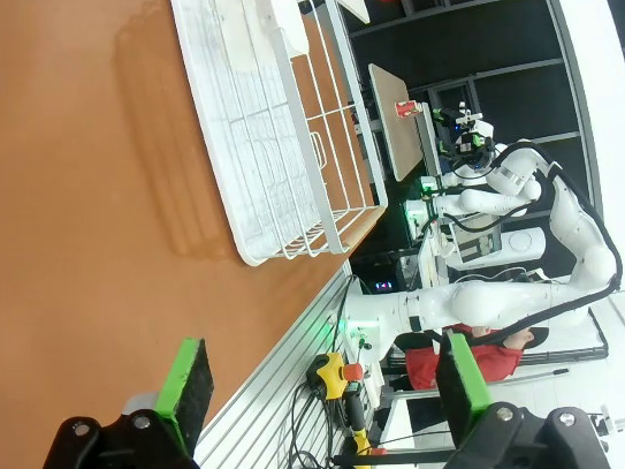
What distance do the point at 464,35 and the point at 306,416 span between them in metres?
4.688

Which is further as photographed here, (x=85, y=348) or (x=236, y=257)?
(x=236, y=257)

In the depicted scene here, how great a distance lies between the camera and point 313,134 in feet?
2.792

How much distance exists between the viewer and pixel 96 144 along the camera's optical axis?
0.348 m

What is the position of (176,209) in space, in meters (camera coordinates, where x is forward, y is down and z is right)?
(0.443, -0.028, -0.150)

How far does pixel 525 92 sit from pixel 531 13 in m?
0.941

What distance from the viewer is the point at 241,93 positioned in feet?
1.985

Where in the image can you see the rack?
[264, 134]

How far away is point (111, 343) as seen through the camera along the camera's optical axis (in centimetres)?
32.9

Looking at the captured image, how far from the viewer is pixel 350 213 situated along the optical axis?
0.987 meters

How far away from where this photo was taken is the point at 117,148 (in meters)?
0.375

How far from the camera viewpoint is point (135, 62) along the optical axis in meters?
0.405

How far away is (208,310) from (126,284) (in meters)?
0.123

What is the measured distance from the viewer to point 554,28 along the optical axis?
3.672 m

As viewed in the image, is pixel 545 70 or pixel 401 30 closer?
pixel 545 70

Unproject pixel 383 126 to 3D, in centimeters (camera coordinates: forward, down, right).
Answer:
(191.6, -51.3, 33.8)

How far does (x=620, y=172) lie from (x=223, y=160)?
4.444 meters
